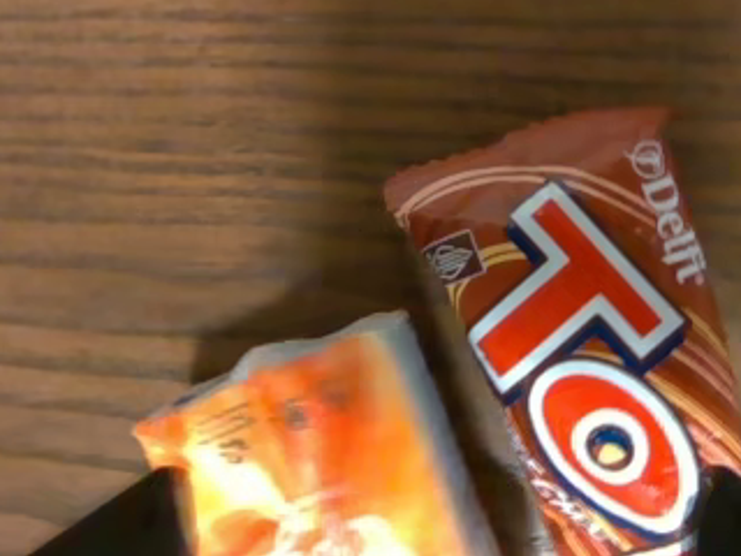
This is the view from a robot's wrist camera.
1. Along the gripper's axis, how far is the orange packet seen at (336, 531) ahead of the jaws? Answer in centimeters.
Close to 1.8 cm.
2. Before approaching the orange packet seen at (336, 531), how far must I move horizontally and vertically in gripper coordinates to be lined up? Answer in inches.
You'd move 0.6 in left and 0.9 in down.
